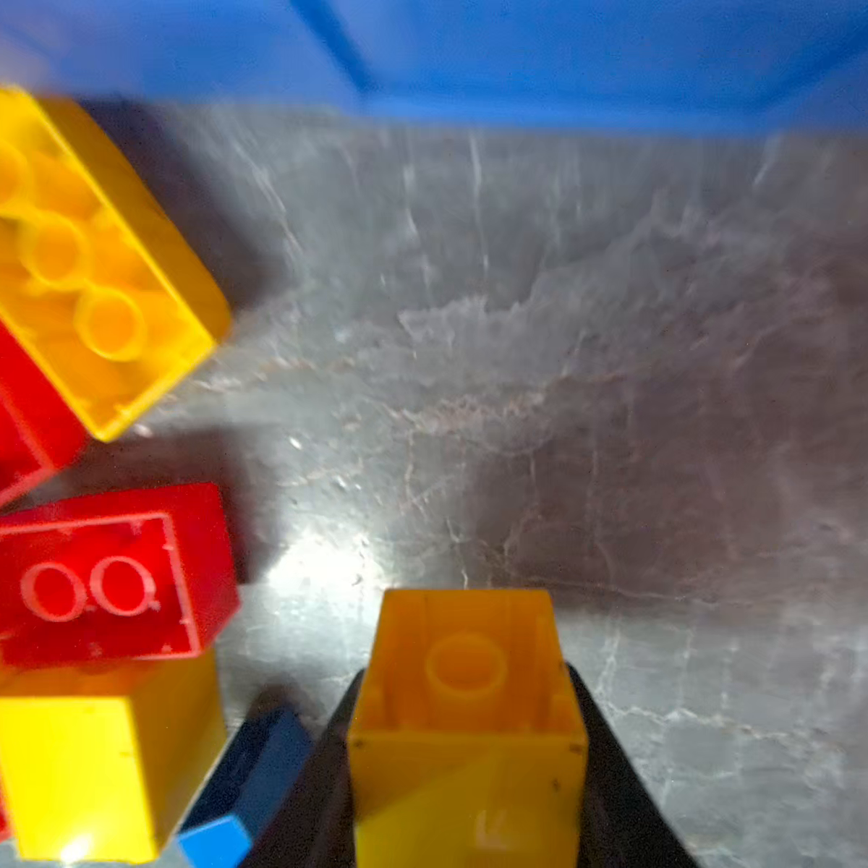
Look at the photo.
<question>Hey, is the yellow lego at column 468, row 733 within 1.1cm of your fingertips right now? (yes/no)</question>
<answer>No.</answer>
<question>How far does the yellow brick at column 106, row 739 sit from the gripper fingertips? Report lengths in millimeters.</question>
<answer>Approx. 76mm.</answer>
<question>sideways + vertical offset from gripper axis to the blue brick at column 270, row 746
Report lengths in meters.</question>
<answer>Left: 0.048m / down: 0.034m.</answer>
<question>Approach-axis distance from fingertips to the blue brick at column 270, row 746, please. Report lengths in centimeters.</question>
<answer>Approx. 1.3cm.</answer>
